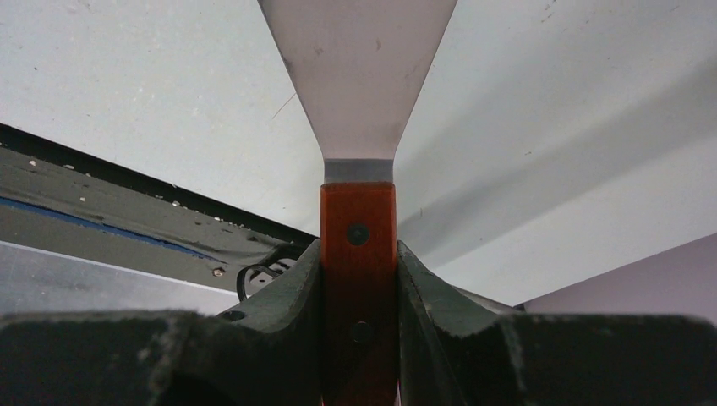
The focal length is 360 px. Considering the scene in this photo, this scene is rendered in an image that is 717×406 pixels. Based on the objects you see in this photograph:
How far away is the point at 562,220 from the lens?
32.9 centimetres

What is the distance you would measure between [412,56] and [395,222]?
4.8 cm

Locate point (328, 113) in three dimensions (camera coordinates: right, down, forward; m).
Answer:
(-0.010, -0.027, 0.109)

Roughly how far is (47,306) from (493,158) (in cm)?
47.7

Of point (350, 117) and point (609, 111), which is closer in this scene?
point (350, 117)

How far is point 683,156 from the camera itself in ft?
0.875

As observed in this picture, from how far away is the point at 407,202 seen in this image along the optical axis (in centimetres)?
29.0

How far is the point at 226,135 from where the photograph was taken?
22.1 cm

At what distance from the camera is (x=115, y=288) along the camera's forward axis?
0.369 metres

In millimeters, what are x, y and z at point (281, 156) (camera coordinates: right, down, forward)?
(-52, -32, 238)

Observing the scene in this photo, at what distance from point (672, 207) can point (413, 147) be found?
0.262m

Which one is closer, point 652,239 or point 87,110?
point 87,110

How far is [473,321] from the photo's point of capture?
66mm

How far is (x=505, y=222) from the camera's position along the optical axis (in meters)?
0.325

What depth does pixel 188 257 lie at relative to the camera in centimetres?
32.7

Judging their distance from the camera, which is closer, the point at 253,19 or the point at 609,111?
the point at 253,19

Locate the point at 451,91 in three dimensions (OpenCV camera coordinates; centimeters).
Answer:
(5.2, -6.4, 20.7)

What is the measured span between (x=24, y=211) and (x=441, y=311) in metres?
0.318

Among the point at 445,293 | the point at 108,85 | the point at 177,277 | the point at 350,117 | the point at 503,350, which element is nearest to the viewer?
the point at 503,350

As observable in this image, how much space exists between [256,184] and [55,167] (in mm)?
124

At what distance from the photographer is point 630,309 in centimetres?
44.1

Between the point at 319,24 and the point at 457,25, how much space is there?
10.8 cm

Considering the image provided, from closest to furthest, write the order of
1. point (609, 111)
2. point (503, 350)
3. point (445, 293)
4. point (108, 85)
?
1. point (503, 350)
2. point (445, 293)
3. point (108, 85)
4. point (609, 111)
